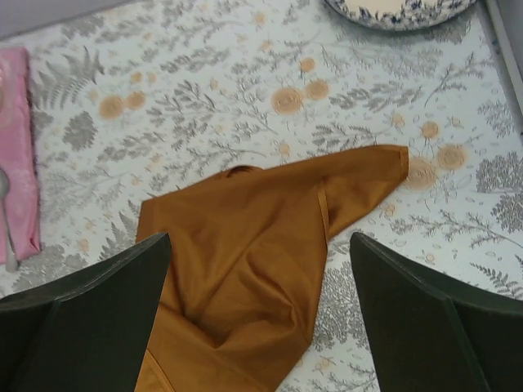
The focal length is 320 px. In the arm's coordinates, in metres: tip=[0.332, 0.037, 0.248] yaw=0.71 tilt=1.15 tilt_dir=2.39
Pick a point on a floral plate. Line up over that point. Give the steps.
Floral plate: pixel (396, 15)
Where the gripper would land: (306, 268)
Error right in the picture ≈ 0.124 m
Error up in the picture ≈ 0.307 m
Picture right, in the arm's axes = (cos(yaw), sin(yaw)) = (cos(0.71), sin(0.71)) = (0.758, 0.652)
Picture up, in the arm's axes = (-sin(yaw), cos(yaw)) = (-0.652, 0.758)
Move = error right · picture right + error up · picture up = 0.124 · (0.758, 0.652) + 0.307 · (-0.652, 0.758) = (-0.106, 0.314) m
Goal = tip + move = (0.332, 0.037) + (-0.106, 0.314) = (0.226, 0.351) m
Length of the move = √((-0.106)² + 0.314²) = 0.331 m
Lined up already (within 0.02 m)? 0.331 ≥ 0.02, so no
